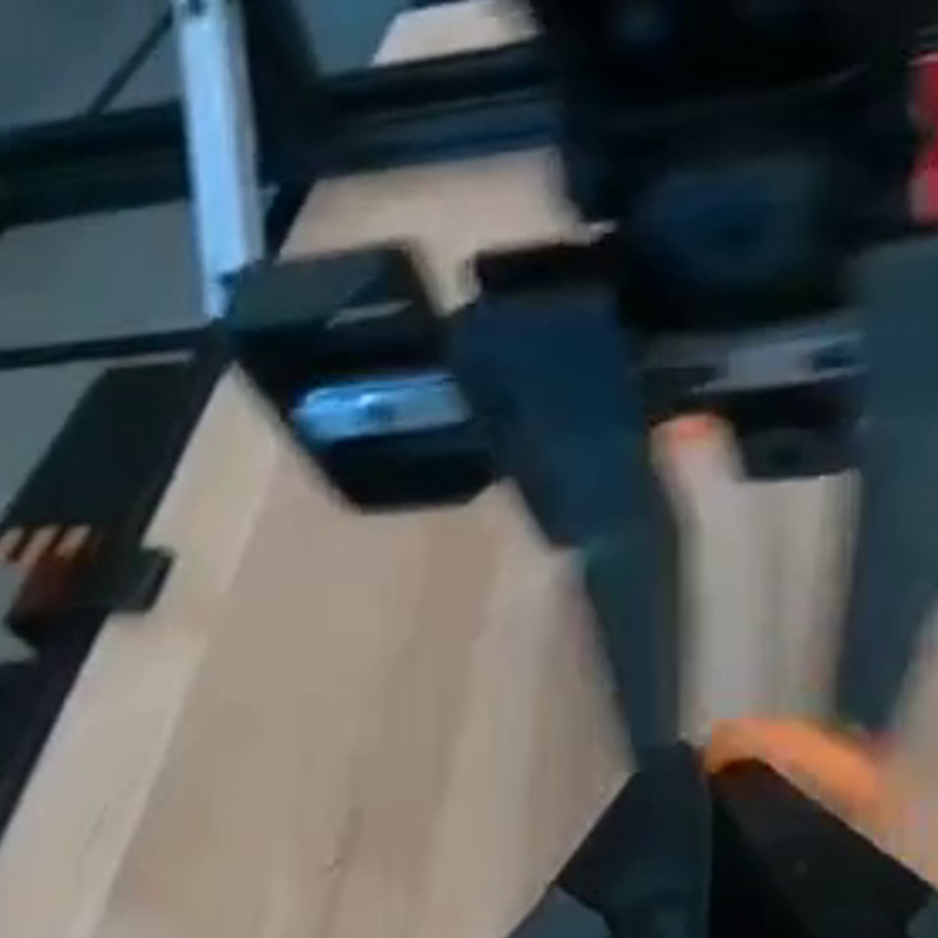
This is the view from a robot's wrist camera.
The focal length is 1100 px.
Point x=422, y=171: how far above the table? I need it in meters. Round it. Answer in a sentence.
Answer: Relative to the table, the height of point x=422, y=171 is 0.00 m.
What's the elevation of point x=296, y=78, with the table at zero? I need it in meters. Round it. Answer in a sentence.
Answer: Point x=296, y=78 is 0.05 m above the table.
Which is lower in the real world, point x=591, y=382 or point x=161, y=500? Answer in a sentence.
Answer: The one that's lower is point x=161, y=500.
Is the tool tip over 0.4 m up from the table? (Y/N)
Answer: N
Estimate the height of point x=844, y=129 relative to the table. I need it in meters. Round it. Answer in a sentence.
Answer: Relative to the table, the height of point x=844, y=129 is 0.17 m.
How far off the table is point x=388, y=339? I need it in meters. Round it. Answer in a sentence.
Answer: Point x=388, y=339 is 0.15 m above the table.
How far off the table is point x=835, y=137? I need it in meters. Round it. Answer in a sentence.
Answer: Point x=835, y=137 is 0.17 m above the table.
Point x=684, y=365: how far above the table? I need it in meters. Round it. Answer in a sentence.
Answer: Measured up from the table, point x=684, y=365 is at 0.14 m.
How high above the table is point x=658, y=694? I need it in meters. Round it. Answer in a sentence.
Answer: Measured up from the table, point x=658, y=694 is at 0.13 m.
